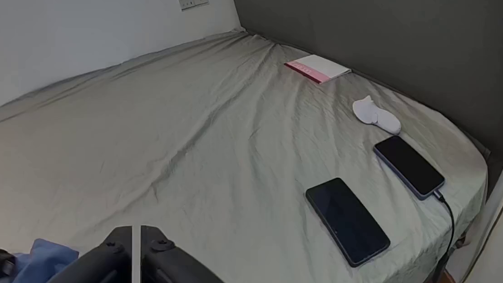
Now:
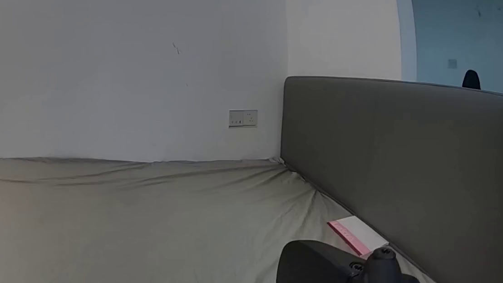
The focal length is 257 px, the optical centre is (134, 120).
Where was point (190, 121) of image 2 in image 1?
[143, 16]
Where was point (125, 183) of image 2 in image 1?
[96, 85]
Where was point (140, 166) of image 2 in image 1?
[110, 69]
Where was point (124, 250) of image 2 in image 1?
[94, 127]
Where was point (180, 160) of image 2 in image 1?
[146, 53]
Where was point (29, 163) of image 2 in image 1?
[15, 103]
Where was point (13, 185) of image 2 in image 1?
[4, 122]
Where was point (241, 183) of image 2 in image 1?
[201, 54]
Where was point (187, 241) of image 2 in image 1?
[148, 106]
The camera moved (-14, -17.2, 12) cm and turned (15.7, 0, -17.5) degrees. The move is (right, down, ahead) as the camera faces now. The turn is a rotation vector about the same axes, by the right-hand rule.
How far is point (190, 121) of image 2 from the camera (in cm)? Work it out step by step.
In image 1: (143, 16)
Lens distortion: too large to triangulate
Estimated depth ~ 143.3 cm
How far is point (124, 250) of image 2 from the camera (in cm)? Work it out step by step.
In image 1: (94, 127)
Lens distortion: too large to triangulate
Estimated depth ~ 70.2 cm
